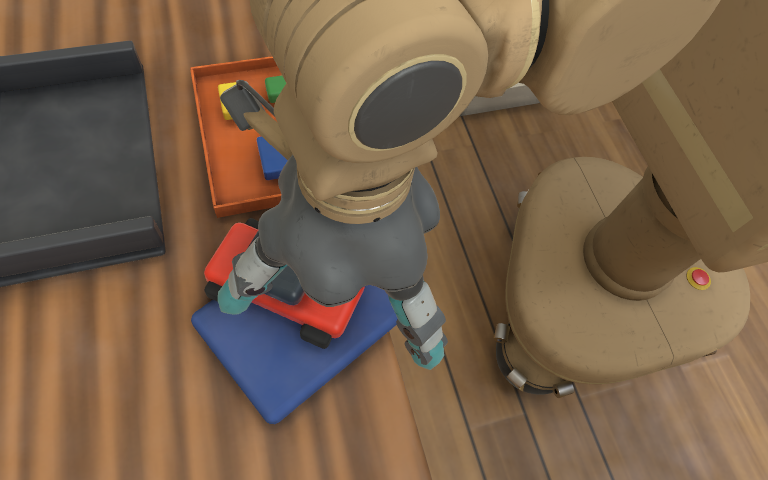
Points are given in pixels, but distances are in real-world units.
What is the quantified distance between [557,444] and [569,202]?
1.662 feet

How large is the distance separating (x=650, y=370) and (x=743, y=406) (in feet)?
1.36

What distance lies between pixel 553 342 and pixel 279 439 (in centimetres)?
67.7

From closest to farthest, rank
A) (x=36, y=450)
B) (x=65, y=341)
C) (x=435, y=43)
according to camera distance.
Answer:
(x=435, y=43) → (x=36, y=450) → (x=65, y=341)

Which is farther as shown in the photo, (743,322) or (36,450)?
(743,322)

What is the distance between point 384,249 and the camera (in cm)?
30.1

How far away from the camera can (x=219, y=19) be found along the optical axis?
26.51 inches

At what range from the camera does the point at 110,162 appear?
0.56m

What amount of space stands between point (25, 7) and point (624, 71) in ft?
2.26

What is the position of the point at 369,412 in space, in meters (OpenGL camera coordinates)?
(-0.012, -0.147, -0.484)

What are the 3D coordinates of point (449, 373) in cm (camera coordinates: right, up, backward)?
(14.3, -29.1, -123.8)

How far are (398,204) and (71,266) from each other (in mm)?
367

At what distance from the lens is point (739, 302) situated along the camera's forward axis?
1.09 metres

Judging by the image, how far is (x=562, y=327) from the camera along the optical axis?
3.383 ft

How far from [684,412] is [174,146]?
119.6cm

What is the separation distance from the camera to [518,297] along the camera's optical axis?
106.5 centimetres

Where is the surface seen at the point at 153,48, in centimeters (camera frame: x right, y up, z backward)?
(-26.2, 21.7, -64.4)

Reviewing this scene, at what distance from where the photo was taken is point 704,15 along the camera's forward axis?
0.762 ft

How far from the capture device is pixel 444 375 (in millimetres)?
1235

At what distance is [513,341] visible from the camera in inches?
44.68

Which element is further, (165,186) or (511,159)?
(511,159)

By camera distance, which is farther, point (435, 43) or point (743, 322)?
point (743, 322)

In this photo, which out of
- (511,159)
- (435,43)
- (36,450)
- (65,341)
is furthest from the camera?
(511,159)
